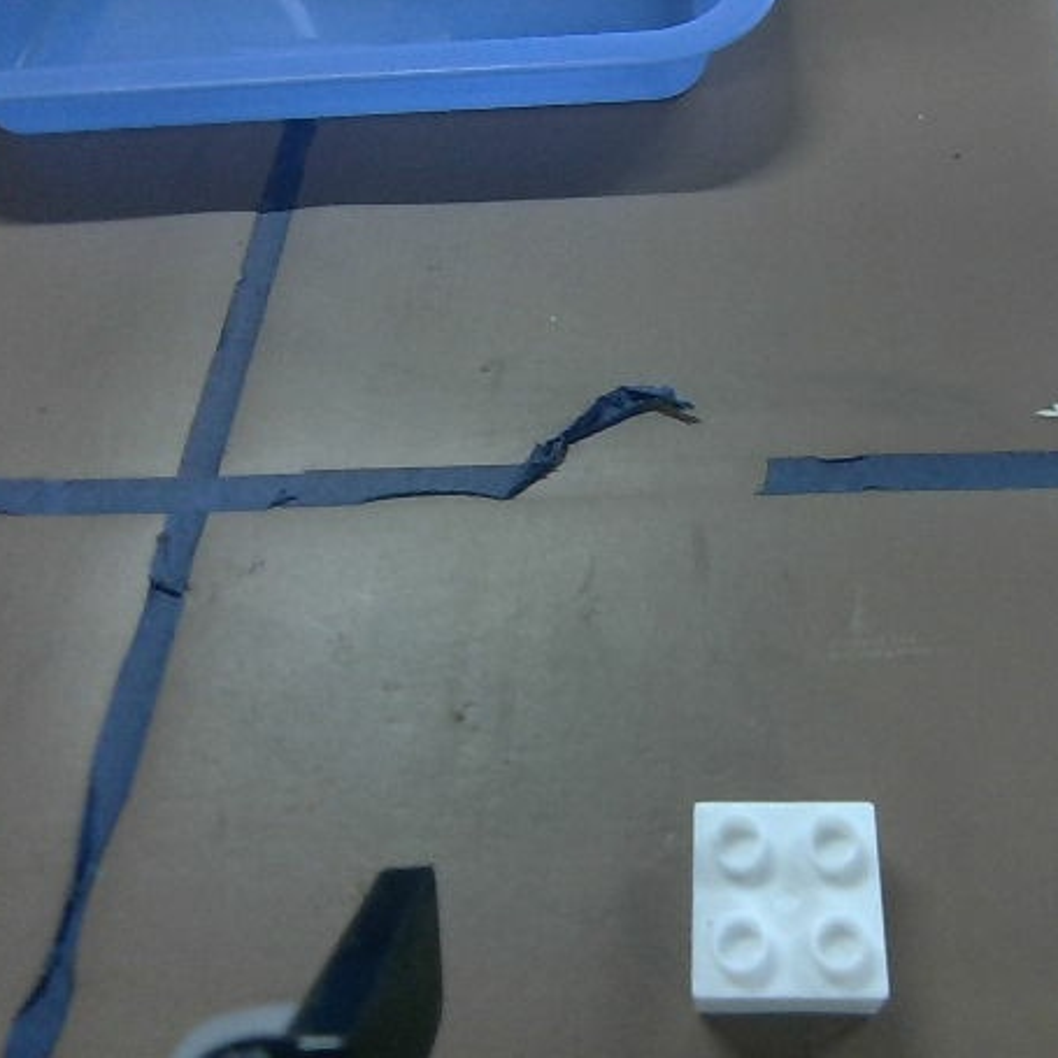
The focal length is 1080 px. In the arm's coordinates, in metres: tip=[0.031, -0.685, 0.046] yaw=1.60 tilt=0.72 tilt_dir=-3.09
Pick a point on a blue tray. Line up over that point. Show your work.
Blue tray: at (59, 36)
Where the gripper would land: (758, 924)
Offset right in the image ≈ -0.214 m
Offset up in the image ≈ 0.290 m
Image right, in the arm's axes = (cos(yaw), sin(yaw)) = (cos(1.60), sin(1.60)) = (-0.029, 1.000)
Image up, in the arm's axes = (-sin(yaw), cos(yaw)) = (-1.000, -0.029)
Move = offset right · image right + offset up · image up = -0.214 · (-0.029, 1.000) + 0.290 · (-1.000, -0.029) = (-0.284, -0.222) m
New position = tip + move = (0.031, -0.685) + (-0.284, -0.222) = (-0.253, -0.907) m
Length of the move = √((-0.284)² + (-0.222)²) = 0.360 m
Lined up before the move (within 0.02 m)? 0.360 ≥ 0.02, so no
